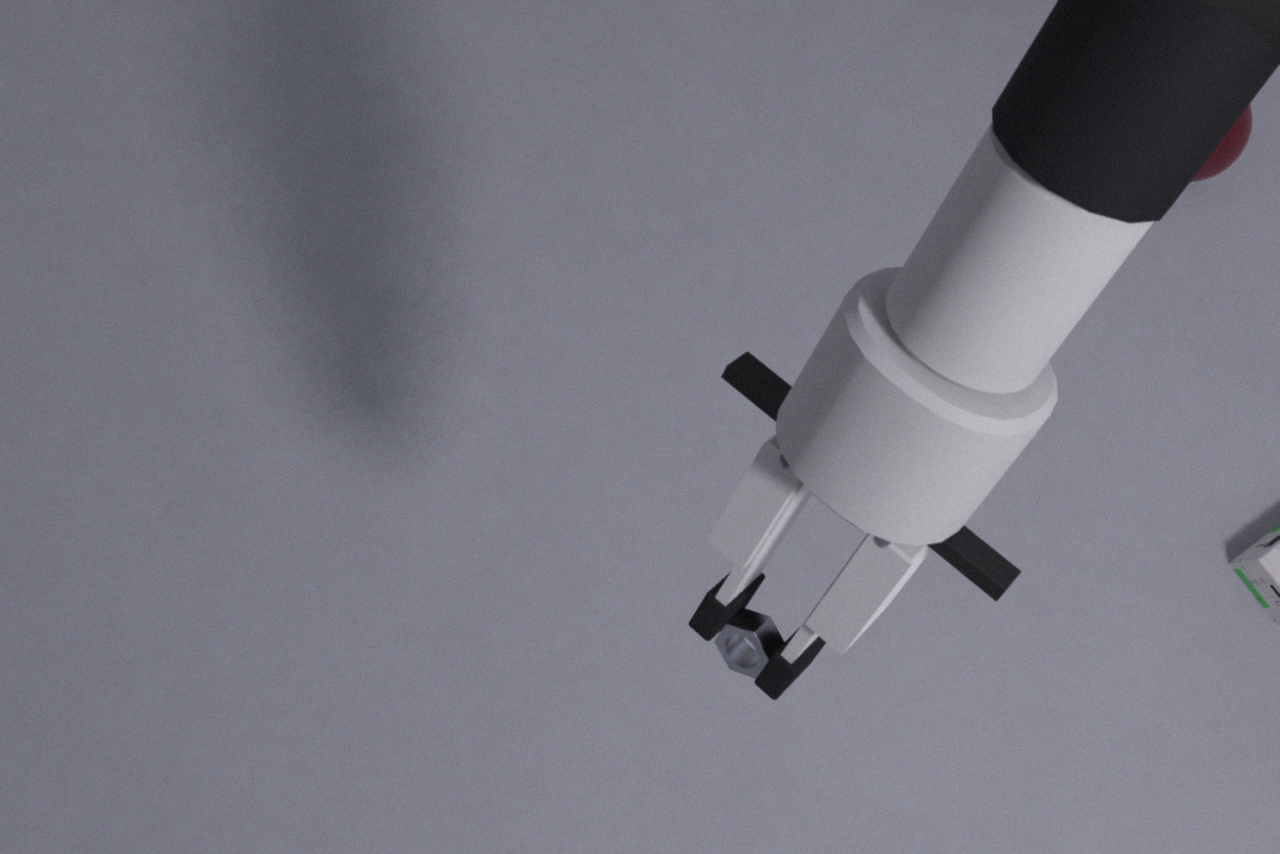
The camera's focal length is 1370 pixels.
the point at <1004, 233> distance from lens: 31.5 centimetres.
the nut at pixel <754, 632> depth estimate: 44.5 centimetres.
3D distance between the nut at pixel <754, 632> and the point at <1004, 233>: 17.7 centimetres.
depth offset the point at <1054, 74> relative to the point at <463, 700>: -49.0 centimetres.
